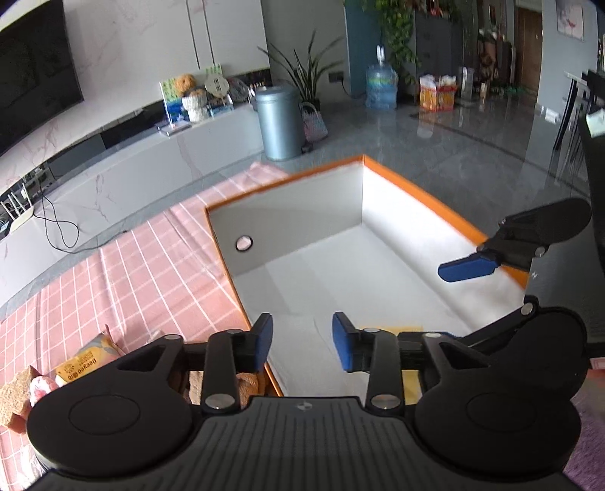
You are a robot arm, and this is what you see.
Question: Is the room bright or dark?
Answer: The room is fairly bright, with light reflecting off the shiny floor.

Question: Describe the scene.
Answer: A black gripper with blue-tipped fingers is held over an open white box with an orange rim, which sits on a pink checked cloth. Some soft toys and a packet lie to the left of the box. Behind are a long white TV unit, a cylindrical bin, plants and a shiny tiled floor.

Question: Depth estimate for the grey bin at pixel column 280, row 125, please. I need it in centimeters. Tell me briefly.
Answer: It's about 141.6 centimetres away.

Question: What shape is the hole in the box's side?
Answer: The hole is round.

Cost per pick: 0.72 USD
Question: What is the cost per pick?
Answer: The cost per pick is 0.72 USD.

